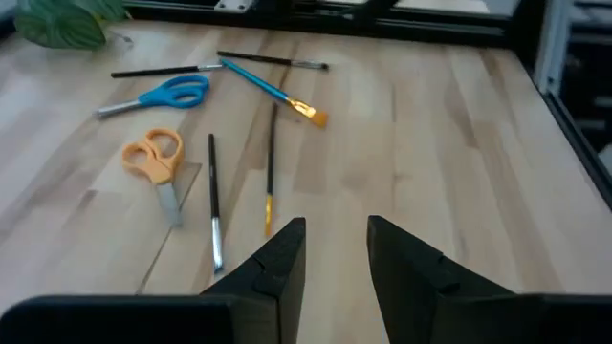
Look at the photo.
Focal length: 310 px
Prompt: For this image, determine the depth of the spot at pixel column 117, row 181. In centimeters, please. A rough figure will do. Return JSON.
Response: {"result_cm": 27}

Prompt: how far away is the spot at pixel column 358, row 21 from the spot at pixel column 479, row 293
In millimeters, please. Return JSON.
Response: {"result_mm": 463}

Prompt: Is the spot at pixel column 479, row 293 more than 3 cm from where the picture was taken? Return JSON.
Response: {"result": true}

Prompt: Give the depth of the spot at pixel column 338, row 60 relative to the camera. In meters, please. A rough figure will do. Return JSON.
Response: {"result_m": 0.41}

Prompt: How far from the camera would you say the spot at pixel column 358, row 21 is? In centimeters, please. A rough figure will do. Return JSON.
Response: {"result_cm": 45}

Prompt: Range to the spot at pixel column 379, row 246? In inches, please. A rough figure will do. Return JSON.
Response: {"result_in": 4}

